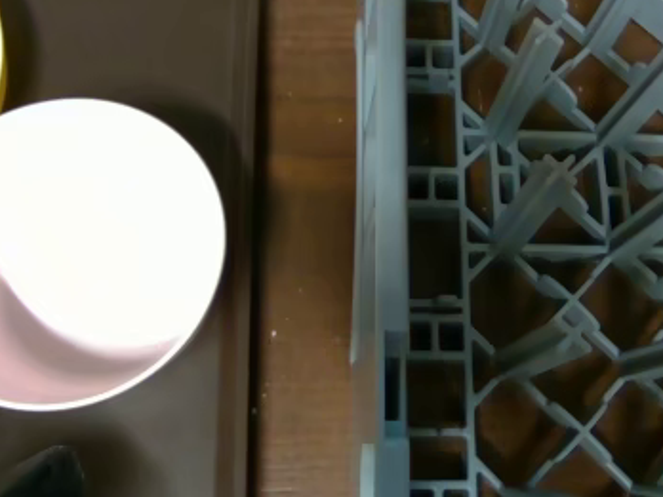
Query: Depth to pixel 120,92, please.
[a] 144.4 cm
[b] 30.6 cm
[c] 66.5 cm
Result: b
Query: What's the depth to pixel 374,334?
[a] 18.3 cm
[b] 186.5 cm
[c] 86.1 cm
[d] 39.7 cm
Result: a
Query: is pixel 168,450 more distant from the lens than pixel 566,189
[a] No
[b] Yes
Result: b
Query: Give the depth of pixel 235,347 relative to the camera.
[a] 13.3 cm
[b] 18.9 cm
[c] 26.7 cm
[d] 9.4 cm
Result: c
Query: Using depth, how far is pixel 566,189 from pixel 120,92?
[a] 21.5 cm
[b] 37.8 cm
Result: a
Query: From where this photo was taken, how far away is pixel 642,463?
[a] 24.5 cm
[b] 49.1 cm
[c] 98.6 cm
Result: a
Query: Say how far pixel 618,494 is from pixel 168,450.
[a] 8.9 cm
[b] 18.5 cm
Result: b
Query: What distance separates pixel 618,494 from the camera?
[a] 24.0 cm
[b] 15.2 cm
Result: a
